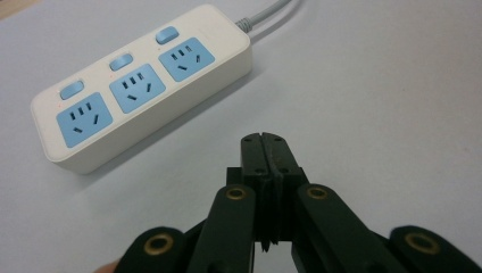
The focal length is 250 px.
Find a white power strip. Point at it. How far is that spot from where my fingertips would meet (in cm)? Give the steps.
Where the fingertips would meet: pixel (262, 153), depth ≈ 11.4 cm
White power strip: pixel (106, 107), depth ≈ 17.4 cm
Ahead = object depth - fingertip depth = 17.4 - 11.4 = 6.0 cm
Right of the fingertips ≈ -10.5 cm
Down from the fingertips ≈ -2.8 cm
Distance = sqrt(ahead^2 + right^2 + down^2) = sqrt(6.0^2 + (-10.5)^2 + (-2.8)^2) = 12.4 cm
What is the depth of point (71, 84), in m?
0.189
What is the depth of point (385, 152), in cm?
17.0
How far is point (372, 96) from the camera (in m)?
0.192
